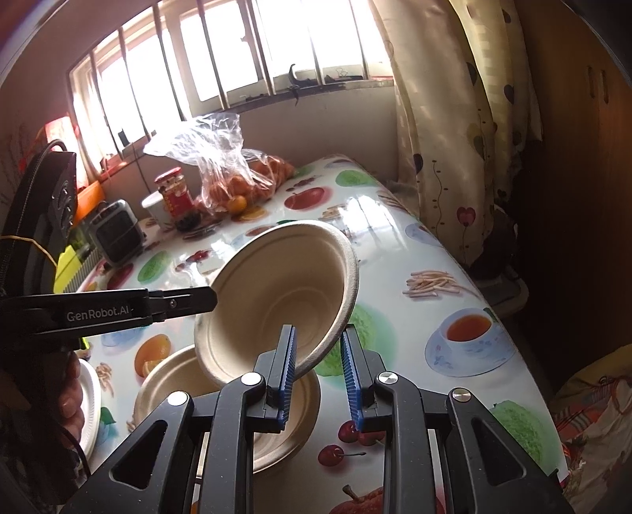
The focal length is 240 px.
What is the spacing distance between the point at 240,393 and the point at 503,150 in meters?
0.863

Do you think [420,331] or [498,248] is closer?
[420,331]

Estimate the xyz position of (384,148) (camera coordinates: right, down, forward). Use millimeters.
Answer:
(207, -364, 649)

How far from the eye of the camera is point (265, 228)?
0.402m

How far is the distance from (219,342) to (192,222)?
40.4 centimetres

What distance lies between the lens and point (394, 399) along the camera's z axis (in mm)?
66

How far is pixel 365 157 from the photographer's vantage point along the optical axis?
0.663m

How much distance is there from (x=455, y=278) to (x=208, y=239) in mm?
399

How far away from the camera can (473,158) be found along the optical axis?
14.07 inches

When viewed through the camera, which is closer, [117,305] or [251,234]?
[117,305]

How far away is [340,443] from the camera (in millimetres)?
145

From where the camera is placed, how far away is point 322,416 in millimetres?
165

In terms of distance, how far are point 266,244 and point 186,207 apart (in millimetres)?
380

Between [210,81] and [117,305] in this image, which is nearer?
[117,305]

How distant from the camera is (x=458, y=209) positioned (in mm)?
425

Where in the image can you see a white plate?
[89, 399]

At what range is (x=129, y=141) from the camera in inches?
21.70

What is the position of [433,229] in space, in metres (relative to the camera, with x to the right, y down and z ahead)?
(0.250, -0.084, 0.468)
